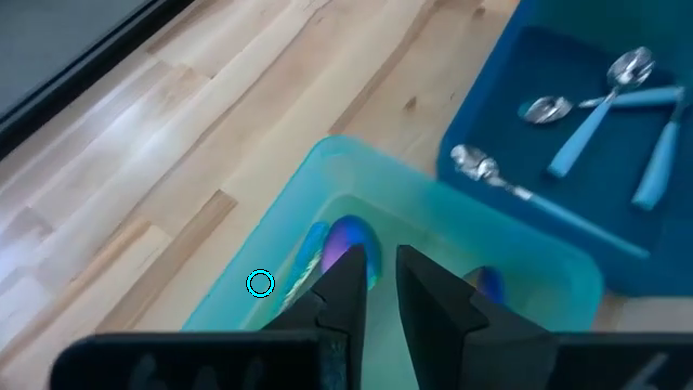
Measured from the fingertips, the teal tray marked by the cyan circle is 17.2 cm away.
